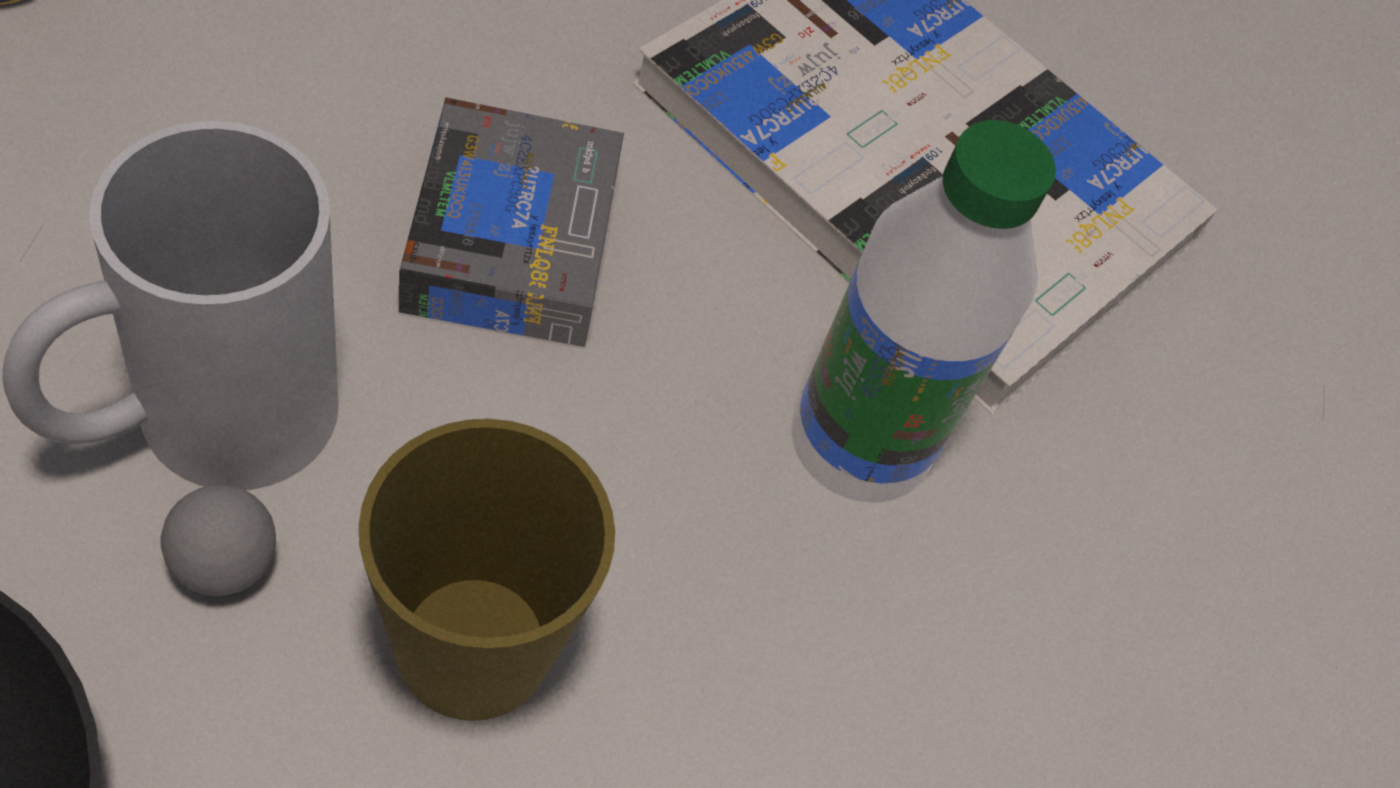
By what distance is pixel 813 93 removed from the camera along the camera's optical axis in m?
0.647

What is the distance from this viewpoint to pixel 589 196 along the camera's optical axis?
23.25 inches

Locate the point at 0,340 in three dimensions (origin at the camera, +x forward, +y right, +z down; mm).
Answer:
(548, -244, -19)

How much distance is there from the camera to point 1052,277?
617 millimetres

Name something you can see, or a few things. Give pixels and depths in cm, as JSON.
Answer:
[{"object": "ball", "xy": [218, 540], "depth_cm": 48.7}, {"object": "book", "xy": [892, 127], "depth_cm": 64.4}]

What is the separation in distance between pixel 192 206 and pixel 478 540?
0.459ft

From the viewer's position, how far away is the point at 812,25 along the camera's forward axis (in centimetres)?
66.7

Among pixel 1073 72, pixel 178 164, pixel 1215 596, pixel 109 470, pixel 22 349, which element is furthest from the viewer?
pixel 1073 72

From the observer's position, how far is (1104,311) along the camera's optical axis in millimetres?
639

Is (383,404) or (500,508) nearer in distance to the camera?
(500,508)

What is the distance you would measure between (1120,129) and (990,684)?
25.7 centimetres

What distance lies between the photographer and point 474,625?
519 mm

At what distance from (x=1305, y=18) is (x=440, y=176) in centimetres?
43.7

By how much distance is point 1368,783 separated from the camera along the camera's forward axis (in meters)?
0.549

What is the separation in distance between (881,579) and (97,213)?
0.286m

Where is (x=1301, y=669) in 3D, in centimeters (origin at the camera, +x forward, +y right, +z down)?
(56.8, 21.8, 10.0)

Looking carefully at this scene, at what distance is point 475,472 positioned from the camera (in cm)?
47.9

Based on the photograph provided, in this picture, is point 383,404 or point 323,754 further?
point 383,404
